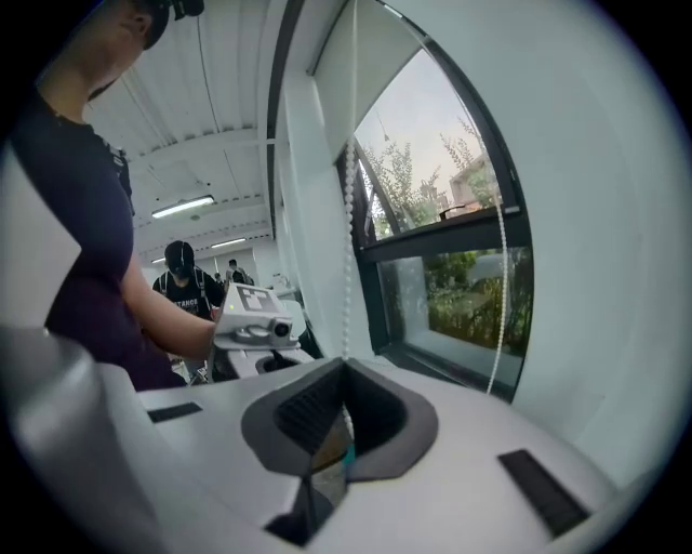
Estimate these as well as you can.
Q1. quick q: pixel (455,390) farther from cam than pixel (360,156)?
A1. nope

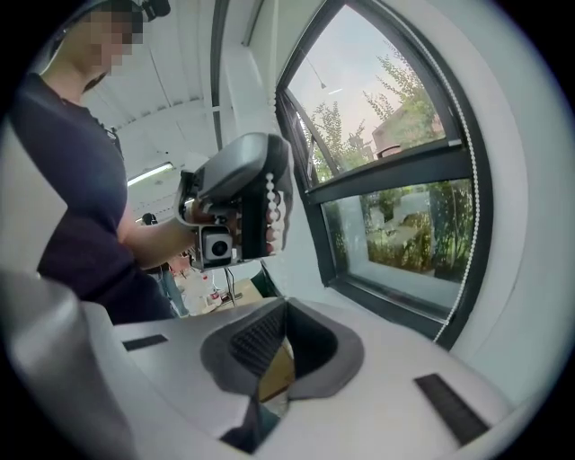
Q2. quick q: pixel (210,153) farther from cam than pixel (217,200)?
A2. yep

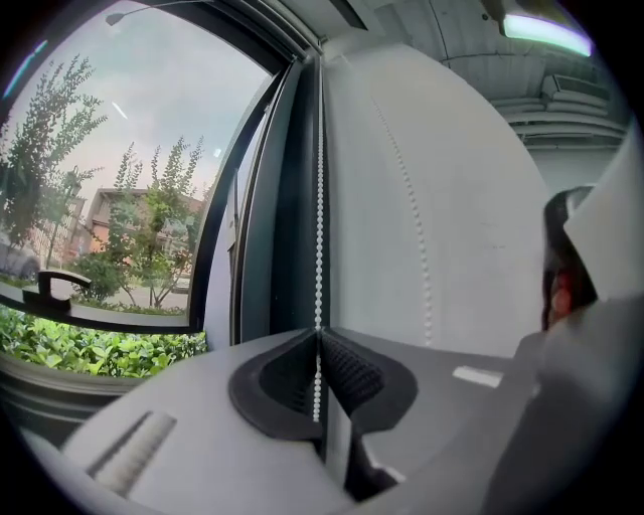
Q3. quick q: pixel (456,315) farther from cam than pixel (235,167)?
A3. nope

